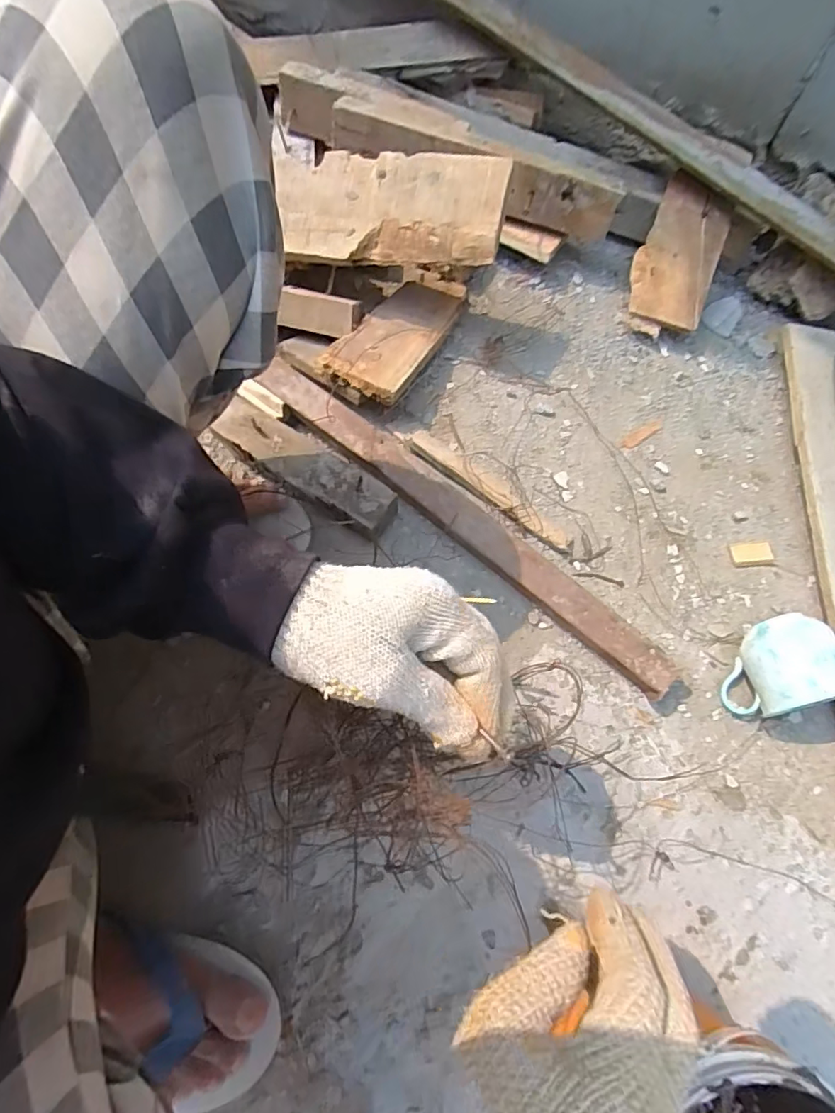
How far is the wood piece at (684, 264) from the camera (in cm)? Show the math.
Endpoints: (700, 183), (651, 335)
Real size ≈ 17.8 cm
Size in the image = sqrt((700 - 651)^2 + (335 - 183)^2) = 160 px
Focal length ≈ 550 px
Distance from the camera = focal length * real size / size in the image = 550 * 17.8 / 160 = 61.2 cm
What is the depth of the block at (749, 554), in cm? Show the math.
Endpoints: (730, 556), (774, 554)
Real size ≈ 4.4 cm
Size in the image = sqrt((774 - 730)^2 + (556 - 554)^2) = 44 px
Distance from the camera = focal length * real size / size in the image = 550 * 4.4 / 44 = 55.0 cm
